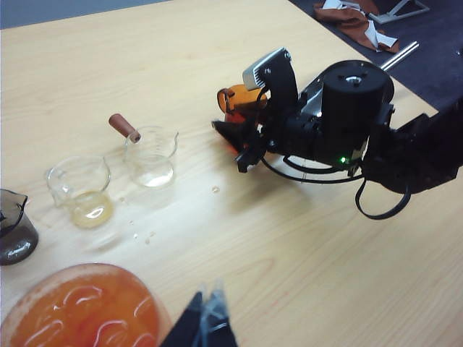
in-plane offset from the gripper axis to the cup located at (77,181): left 7.5 inches, down 5.0 inches
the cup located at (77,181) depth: 16.1 inches
